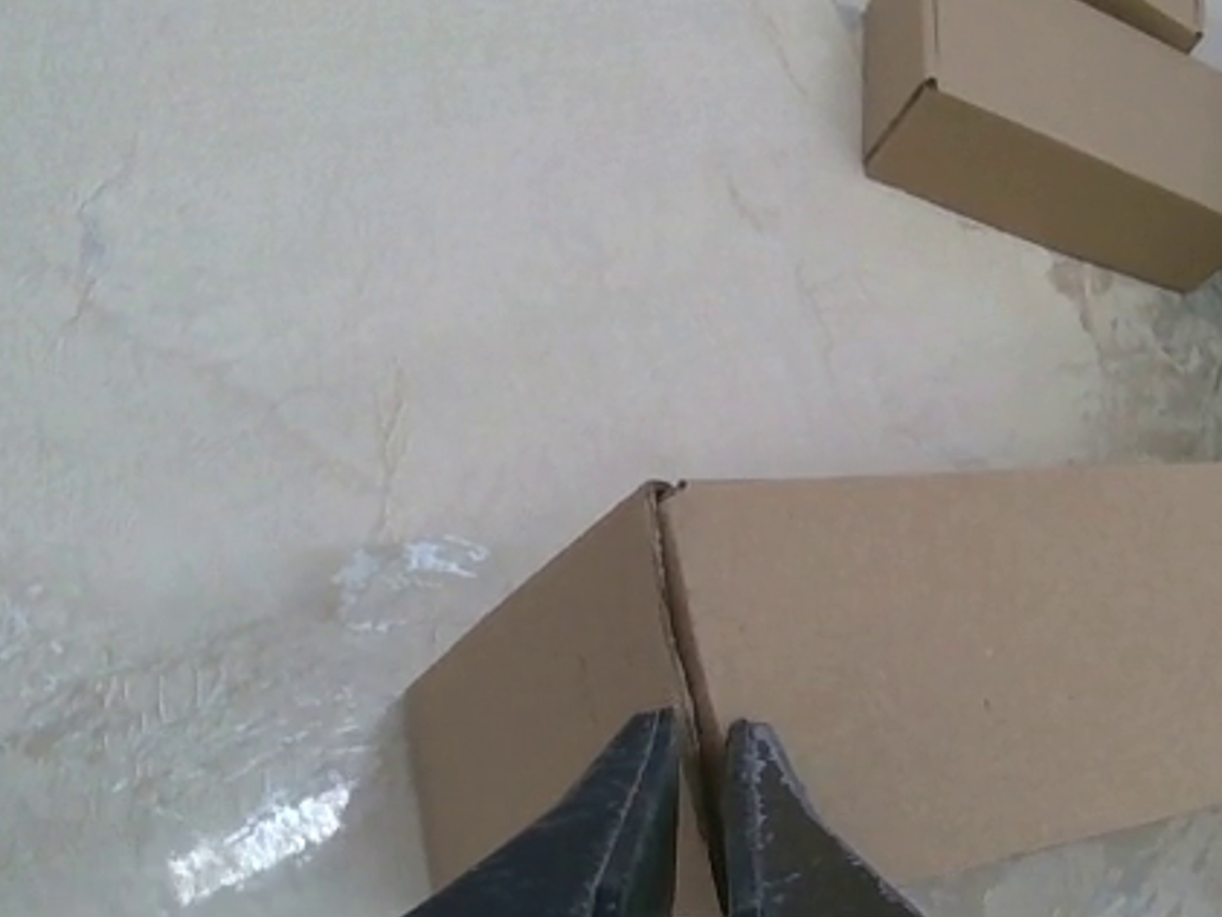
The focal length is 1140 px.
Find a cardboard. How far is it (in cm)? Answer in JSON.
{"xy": [1023, 111], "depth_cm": 45.0}
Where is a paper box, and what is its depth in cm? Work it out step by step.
Position in the image: (1017, 663)
Edge pixels: (1001, 474), (1065, 840)
Span in the image = √((1065 - 1001)² + (840 - 474)²) = 372 px
Physical span ≈ 5.8 cm
Depth = focal length × physical span / span in the image = 1140 × 5.8 / 372 = 17.8 cm
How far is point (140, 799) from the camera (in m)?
0.28
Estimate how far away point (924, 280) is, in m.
0.47
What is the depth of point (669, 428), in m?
0.39
